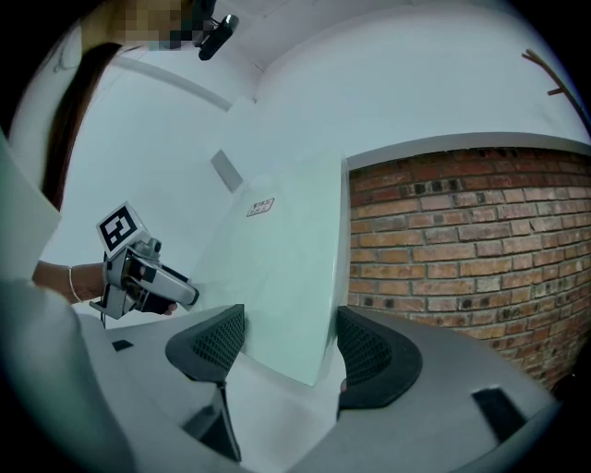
Tell me which of pixel (381, 116) and the panel @ (286, 268) is more distant from the lens.
Answer: Pixel (381, 116) is deeper.
Which is at less depth: pixel (300, 220) or pixel (260, 149)?
Answer: Pretty sure it's pixel (300, 220).
Going by depth from the camera, is pixel (313, 149) the nearer one relative to pixel (398, 221)?
Answer: No.
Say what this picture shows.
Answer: A fisheye view past two black gripper fingers shows a pale board beside a brick wall, with a person at the left holding another gripper that has a marker cube on it.
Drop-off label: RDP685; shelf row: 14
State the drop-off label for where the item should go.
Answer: The drop-off label is RDP685.
How far away does pixel (201, 244) sit from the point where this was shot?
Answer: 62.8 cm or so.
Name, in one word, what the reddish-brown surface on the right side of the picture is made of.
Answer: Bricks
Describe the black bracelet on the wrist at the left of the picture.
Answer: The bracelet is pale, not black.
